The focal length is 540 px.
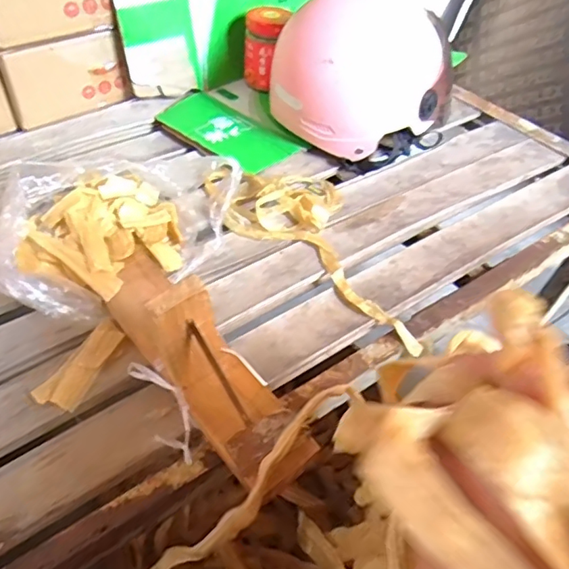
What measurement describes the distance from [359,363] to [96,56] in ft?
1.794

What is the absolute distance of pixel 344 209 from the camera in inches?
24.90

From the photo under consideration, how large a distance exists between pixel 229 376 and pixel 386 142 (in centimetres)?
41.0

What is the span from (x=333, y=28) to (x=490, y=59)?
1.118m

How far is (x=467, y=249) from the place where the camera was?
0.599m

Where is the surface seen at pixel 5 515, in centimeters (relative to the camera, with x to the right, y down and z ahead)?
(-20.2, 16.7, 39.9)

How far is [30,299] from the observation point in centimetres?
47.5

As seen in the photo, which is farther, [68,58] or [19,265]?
[68,58]

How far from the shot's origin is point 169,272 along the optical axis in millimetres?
546

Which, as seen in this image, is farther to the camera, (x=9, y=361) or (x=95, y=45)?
(x=95, y=45)

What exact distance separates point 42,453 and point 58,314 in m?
0.123

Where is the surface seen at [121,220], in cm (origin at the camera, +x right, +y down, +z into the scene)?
(-17.0, -6.7, 56.6)

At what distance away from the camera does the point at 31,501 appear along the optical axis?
1.329 ft

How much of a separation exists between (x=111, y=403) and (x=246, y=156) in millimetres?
382

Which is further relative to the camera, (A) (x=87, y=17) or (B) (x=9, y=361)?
(A) (x=87, y=17)

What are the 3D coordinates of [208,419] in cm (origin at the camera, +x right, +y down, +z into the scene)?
(-5.9, 10.5, 42.7)

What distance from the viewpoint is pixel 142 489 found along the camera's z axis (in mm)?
415

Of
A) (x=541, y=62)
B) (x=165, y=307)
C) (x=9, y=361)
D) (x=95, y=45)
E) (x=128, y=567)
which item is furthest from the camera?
(x=541, y=62)

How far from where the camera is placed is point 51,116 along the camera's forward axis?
735 mm

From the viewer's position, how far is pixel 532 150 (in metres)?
0.753

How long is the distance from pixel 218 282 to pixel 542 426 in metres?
0.389

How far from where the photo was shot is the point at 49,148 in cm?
71.0

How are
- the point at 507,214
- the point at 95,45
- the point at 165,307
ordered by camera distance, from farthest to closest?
1. the point at 95,45
2. the point at 507,214
3. the point at 165,307
